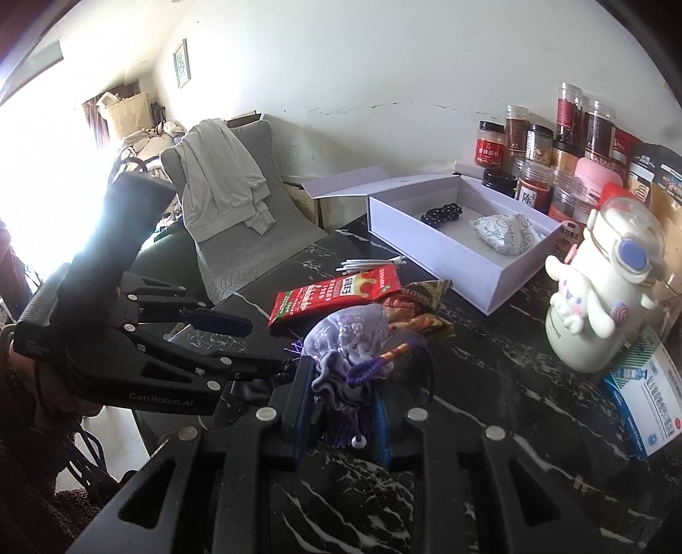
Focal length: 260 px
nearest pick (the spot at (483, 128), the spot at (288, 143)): the spot at (483, 128)
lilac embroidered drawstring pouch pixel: (349, 341)
